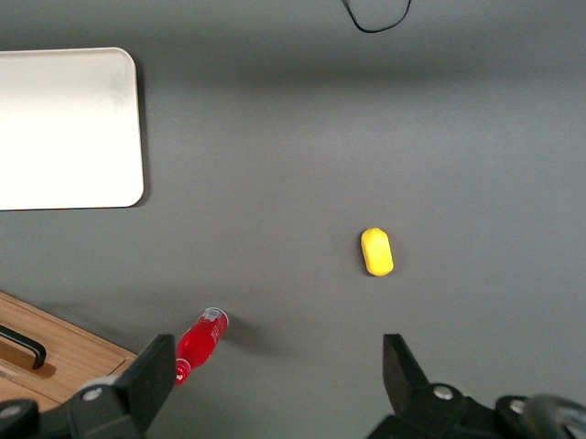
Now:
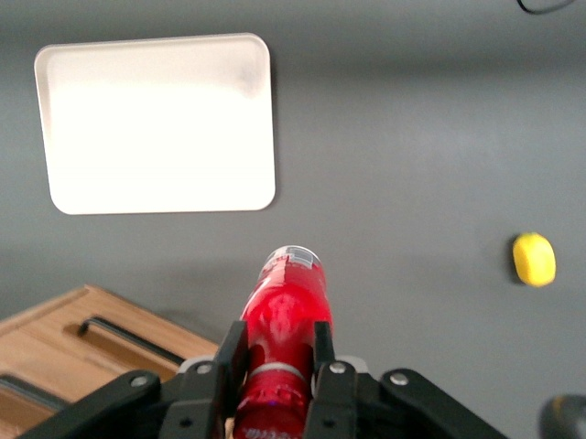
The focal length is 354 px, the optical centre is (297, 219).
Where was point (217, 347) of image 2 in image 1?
[95, 338]
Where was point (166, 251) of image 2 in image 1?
[46, 248]
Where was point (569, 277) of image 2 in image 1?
[415, 269]
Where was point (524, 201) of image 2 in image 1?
[370, 199]
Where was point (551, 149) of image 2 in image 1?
[391, 152]
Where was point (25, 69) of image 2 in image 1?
out of view
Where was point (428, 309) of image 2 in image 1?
[290, 300]
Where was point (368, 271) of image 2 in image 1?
[233, 264]
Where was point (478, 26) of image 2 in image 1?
[320, 42]
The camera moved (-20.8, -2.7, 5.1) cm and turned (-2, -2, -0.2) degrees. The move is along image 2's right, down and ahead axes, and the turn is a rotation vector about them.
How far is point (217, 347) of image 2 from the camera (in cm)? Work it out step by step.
Same point in image 1: (95, 338)
Lens distortion: small
With the camera's turn undone = (95, 338) rotated by (2, 2, 0.2) degrees = (113, 322)
Shift in x = 113 - 217 = -104 px
Pixels from centre = 113 - 297 = -184 px
Depth = (focal length * move right - pixels from centre * move ahead) / shift = (354 * (-20.8) - (-184) * 5.1) / (-104) = (-7363.2 - (-938.4)) / (-104) = -6424.8 / (-104) = 61.8 cm
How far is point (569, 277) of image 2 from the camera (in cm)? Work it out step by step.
Same point in image 1: (415, 269)
Lens distortion: small
With the camera's turn undone = (415, 269) rotated by (2, 2, 0.2) degrees = (428, 257)
Shift in x = 428 - 569 = -141 px
Pixels from centre = 428 - 297 = 131 px
Depth = (focal length * move right - pixels from centre * move ahead) / shift = (354 * (-20.8) - 131 * 5.1) / (-141) = (-7363.2 - 668.1) / (-141) = -8031.3 / (-141) = 57.0 cm
